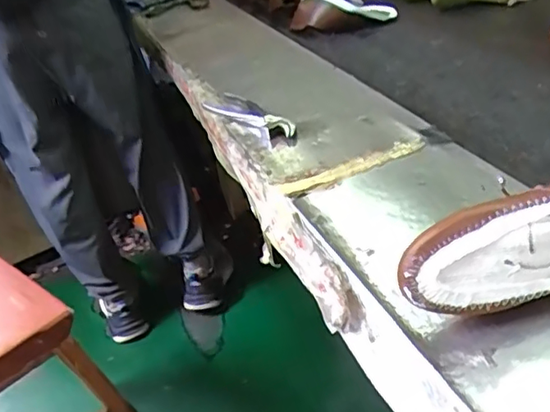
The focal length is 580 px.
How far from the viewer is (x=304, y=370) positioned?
120.8 cm

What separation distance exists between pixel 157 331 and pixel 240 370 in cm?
27.2

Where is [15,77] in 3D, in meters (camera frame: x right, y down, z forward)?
(-0.551, -0.273, 1.234)

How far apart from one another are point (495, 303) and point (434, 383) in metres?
0.08

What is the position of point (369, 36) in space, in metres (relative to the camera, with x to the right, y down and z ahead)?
(0.185, -0.331, 1.136)

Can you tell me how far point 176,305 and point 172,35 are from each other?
651 mm

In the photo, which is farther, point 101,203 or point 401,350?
point 101,203

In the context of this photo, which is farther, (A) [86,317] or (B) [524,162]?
(A) [86,317]

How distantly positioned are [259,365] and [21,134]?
0.81 meters

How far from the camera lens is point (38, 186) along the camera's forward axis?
49.62 inches

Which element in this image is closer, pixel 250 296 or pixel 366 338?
pixel 366 338

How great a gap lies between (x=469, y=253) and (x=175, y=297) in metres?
1.10

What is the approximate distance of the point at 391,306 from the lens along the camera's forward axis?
495mm

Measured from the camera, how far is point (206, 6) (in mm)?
1255

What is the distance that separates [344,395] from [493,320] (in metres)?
0.76

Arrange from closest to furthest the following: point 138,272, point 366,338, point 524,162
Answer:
point 366,338
point 524,162
point 138,272

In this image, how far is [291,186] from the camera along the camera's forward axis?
654 millimetres

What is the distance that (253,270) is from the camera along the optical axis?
4.604 ft

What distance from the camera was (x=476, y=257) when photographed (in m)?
0.43

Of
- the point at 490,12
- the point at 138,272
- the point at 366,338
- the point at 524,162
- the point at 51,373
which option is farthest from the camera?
the point at 138,272

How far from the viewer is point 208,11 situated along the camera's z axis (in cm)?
127.3

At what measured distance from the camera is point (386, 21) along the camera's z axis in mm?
1168

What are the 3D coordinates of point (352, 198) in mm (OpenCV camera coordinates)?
(84, -8, 627)
